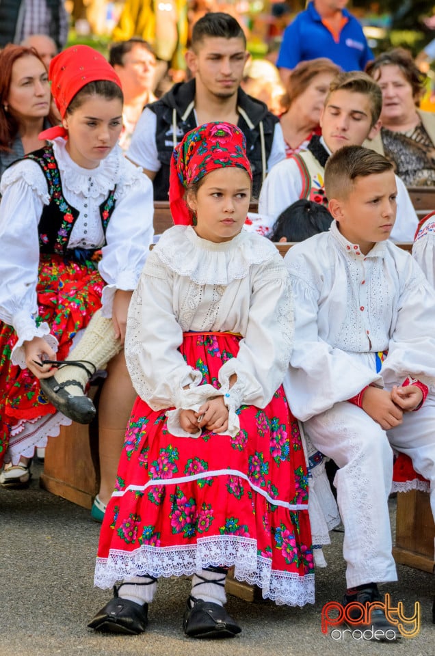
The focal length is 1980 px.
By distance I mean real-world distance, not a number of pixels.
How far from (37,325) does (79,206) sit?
0.53 meters

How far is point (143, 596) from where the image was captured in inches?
222

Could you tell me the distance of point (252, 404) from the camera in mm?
5906

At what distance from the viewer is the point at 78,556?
275 inches

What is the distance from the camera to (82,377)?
7.20m

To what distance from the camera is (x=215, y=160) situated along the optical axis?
6.07 meters

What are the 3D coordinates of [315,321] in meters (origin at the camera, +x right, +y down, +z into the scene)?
(0.32, -0.02, 6.44)

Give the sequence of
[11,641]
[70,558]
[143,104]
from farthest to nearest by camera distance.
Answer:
[143,104] → [70,558] → [11,641]

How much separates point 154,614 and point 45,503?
2549 mm

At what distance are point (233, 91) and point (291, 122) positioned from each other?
4.44 ft

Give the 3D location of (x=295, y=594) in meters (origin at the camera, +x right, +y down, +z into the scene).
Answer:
(0.23, 0.77, 5.72)

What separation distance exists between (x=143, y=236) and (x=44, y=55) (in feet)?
24.2

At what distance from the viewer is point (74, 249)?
799 centimetres

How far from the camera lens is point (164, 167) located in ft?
35.7

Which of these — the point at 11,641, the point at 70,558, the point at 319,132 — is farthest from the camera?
the point at 319,132

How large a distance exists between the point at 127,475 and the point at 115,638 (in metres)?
0.56

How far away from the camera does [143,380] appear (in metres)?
6.03

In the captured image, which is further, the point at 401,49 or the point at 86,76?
the point at 401,49

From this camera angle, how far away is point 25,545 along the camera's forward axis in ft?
23.5

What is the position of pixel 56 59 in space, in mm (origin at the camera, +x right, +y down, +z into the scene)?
(-636, -1061, 7836)

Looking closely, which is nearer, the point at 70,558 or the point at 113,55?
the point at 70,558

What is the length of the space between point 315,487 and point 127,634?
990mm

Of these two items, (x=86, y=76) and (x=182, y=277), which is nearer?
(x=182, y=277)
